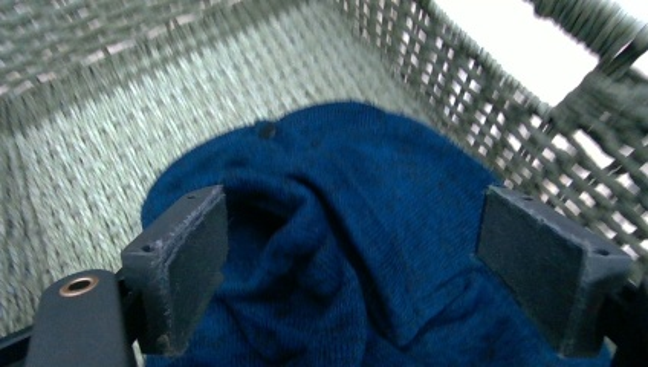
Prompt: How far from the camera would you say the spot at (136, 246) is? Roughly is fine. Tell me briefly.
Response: Looks like 65 millimetres.

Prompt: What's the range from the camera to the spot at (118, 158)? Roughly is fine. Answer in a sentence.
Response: Its depth is about 222 millimetres.

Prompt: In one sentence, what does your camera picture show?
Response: It shows a dark blue knit cloth in a grey-green woven container, with my open gripper fingers on either side of it.

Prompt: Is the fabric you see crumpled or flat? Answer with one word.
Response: Crumpled

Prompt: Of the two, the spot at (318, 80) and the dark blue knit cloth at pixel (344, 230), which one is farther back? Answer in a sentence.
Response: That would be the spot at (318, 80).

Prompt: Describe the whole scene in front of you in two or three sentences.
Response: A dark blue knit cloth lies rumpled in a grey-green woven container, with the weave visible around it. My two dark gripper fingers are apart, one on each side of the cloth. A bright white area shows beyond the container's edge at the top right.

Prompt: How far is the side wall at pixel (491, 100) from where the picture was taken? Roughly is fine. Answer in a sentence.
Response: Its depth is about 171 millimetres.

